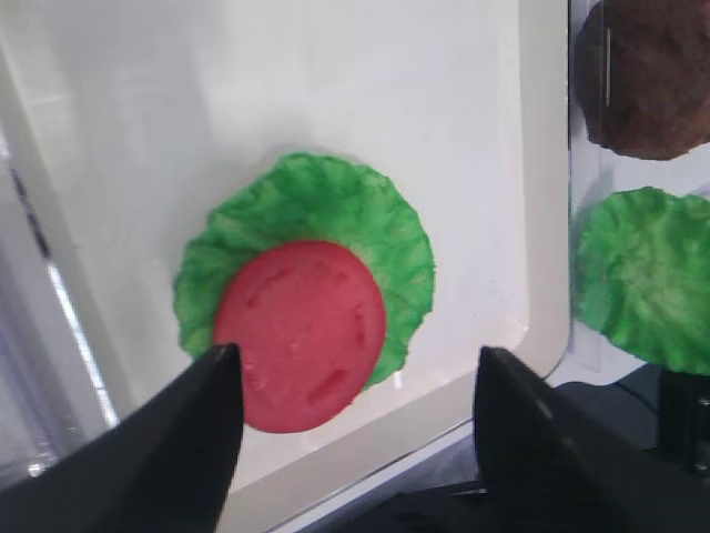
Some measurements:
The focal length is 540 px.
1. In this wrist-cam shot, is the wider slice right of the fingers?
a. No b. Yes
a
